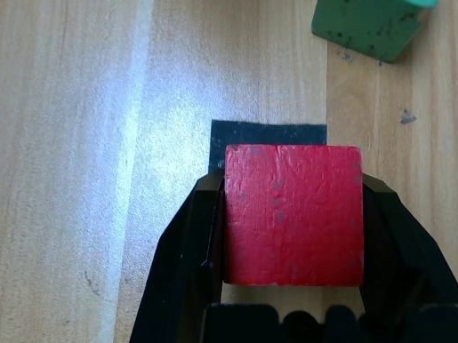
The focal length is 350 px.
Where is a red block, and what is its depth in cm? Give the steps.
Location: (294, 213)
Edges: (287, 144), (287, 285)
Apparent size = 285 - 144 = 141 px
Physical size ≈ 4.1 cm
Depth = focal length × physical size / apparent size = 350 × 4.1 / 141 = 10.2 cm
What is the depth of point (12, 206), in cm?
14.1
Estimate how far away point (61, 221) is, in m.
0.140
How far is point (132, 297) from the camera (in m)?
0.133
